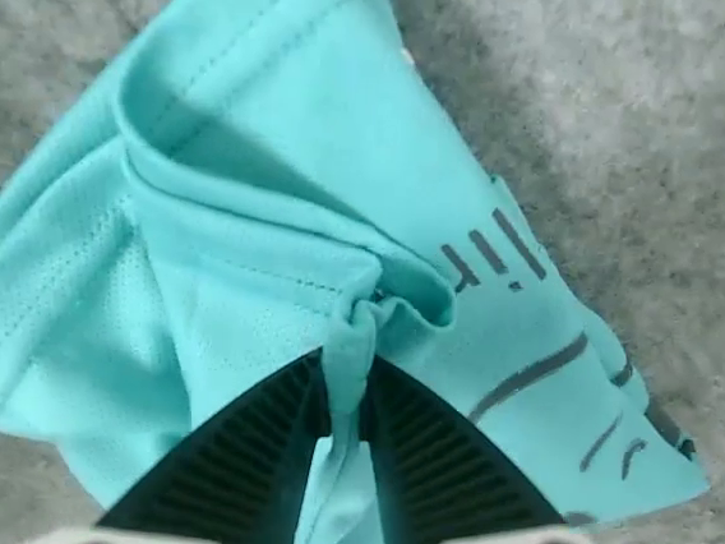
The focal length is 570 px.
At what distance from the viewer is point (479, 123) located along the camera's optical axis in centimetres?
12.8

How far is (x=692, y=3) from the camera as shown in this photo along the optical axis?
11.3 cm

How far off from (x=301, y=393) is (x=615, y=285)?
0.086 metres

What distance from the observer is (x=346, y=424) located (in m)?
0.130

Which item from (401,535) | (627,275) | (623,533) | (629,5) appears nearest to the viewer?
(401,535)

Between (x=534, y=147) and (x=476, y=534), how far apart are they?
0.281ft

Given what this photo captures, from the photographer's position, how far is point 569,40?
119 millimetres

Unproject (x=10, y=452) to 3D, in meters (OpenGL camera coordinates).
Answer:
(-0.114, -0.059, -0.192)

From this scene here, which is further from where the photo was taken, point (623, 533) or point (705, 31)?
point (623, 533)

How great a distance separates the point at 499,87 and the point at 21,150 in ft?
0.368

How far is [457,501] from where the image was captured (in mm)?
87

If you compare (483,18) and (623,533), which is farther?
(623,533)

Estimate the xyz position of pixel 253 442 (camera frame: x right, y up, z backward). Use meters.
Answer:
(-0.019, -0.029, -0.100)

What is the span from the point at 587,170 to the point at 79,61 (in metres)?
0.116

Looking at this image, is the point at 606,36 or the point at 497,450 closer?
the point at 497,450

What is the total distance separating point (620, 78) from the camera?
0.399ft

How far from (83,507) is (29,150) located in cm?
12.8

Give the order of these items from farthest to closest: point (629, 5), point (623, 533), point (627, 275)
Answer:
point (623, 533), point (627, 275), point (629, 5)

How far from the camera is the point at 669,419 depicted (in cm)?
16.7

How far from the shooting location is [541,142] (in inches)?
5.11

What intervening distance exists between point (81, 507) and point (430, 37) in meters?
0.190

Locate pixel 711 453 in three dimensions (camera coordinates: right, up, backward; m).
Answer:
(0.107, -0.056, -0.172)

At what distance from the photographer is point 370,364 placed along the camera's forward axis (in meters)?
0.125
